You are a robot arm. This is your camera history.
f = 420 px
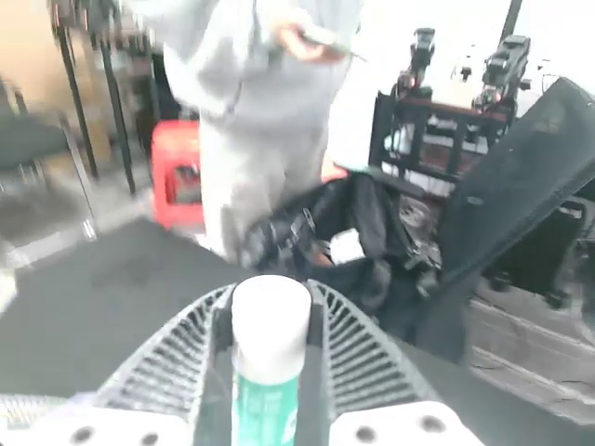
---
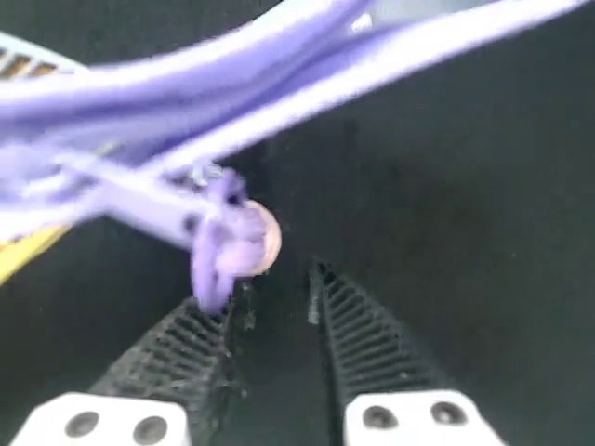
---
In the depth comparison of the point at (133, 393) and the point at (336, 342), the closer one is the point at (133, 393).
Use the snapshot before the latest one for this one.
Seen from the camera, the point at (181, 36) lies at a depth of 0.612 metres.
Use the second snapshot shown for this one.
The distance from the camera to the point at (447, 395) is 0.084 metres.
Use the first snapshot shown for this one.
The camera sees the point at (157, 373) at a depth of 0.091 metres.
